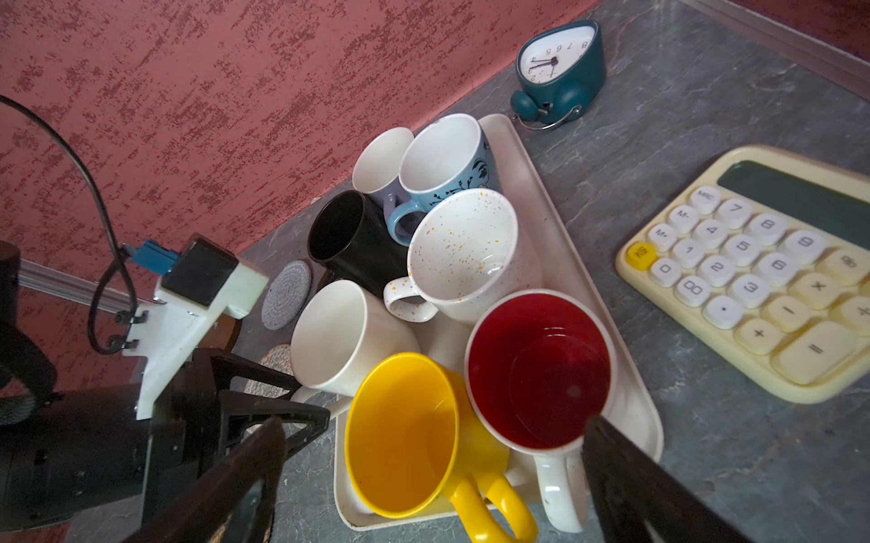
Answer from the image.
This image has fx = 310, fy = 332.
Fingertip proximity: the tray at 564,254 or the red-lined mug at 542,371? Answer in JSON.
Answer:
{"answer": "red-lined mug"}
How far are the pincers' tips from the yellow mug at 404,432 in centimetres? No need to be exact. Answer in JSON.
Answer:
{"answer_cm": 16}
